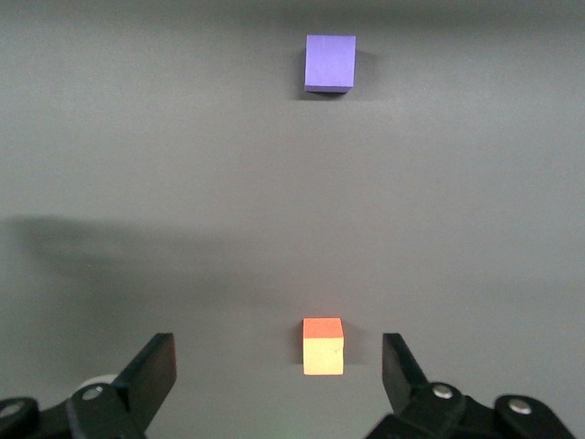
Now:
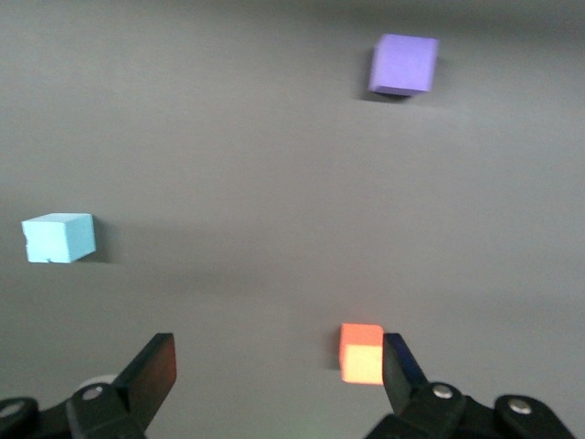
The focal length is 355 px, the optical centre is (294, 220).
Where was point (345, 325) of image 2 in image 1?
[306, 320]
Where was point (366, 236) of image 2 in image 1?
[317, 231]
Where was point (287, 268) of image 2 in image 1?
[243, 268]
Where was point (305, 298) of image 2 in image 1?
[264, 296]
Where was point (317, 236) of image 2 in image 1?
[269, 235]
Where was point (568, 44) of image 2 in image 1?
[491, 31]
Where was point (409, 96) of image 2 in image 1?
[342, 92]
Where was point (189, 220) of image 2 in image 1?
[145, 228]
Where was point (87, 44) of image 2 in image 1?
[31, 67]
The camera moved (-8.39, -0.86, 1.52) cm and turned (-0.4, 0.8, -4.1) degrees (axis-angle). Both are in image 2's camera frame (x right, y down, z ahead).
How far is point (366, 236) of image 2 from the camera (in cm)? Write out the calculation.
In image 1: (317, 231)
Lens distortion: small
Corrected for the turn = (317, 231) rotated by (0.4, -0.8, 4.1) degrees = (311, 230)
Parallax in x = 311 − 366 = -55 px
Pixels from centre = 311 − 294 = 17 px
Depth = (focal length × move right − pixels from centre × move ahead) / parallax = (355 × (-8.39) − 17 × 1.52) / (-55) = (-2978.45 − 25.84) / (-55) = -3004.29 / (-55) = 54.6 cm
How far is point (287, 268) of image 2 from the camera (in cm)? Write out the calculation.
In image 1: (243, 268)
Lens distortion: small
Corrected for the turn = (243, 268) rotated by (0.4, -0.8, 4.1) degrees = (235, 262)
Parallax in x = 235 − 287 = -52 px
Pixels from centre = 235 − 294 = -59 px
Depth = (focal length × move right − pixels from centre × move ahead) / parallax = (355 × (-8.39) − (-59) × 1.52) / (-52) = (-2978.45 − (-89.68)) / (-52) = -2888.77 / (-52) = 55.6 cm
